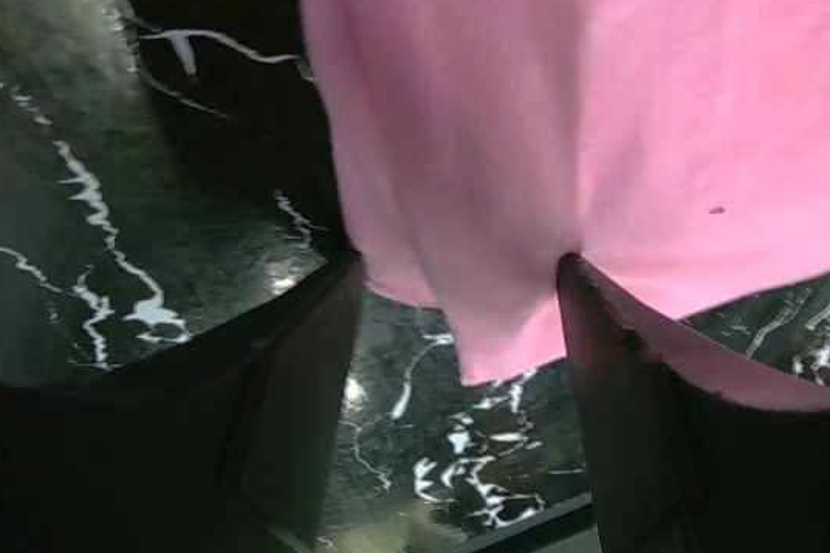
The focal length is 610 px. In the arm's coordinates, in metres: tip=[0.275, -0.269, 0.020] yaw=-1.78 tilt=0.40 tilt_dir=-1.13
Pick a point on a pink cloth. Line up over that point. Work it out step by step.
Pink cloth: at (652, 45)
Going straight down, the gripper lands at: (452, 266)
Gap right in the picture ≈ 0.046 m
Gap up in the picture ≈ 0.054 m
Picture right, in the arm's axes = (cos(yaw), sin(yaw)) = (cos(-1.78), sin(-1.78)) = (-0.208, -0.978)
Picture up, in the arm's axes = (-sin(yaw), cos(yaw)) = (0.978, -0.208)
Move = gap right · picture right + gap up · picture up = 0.046 · (-0.208, -0.978) + 0.054 · (0.978, -0.208) = (0.043, -0.056) m
Target = tip + move = (0.275, -0.269) + (0.043, -0.056) = (0.318, -0.325) m
Distance to move = √(0.043² + (-0.056)²) = 0.071 m
Lined up already (within 0.02 m)? 0.071 ≥ 0.02, so no
